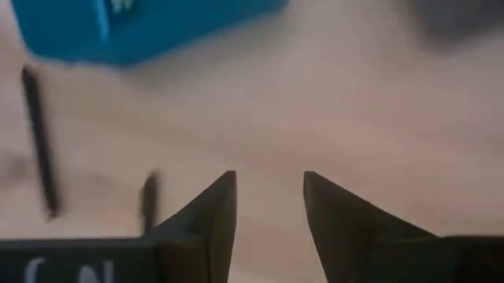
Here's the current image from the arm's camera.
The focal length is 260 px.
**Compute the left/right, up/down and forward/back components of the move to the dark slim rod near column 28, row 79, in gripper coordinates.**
left 8.7 in, up 1.0 in, forward 5.8 in

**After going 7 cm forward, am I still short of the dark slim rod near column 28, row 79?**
yes

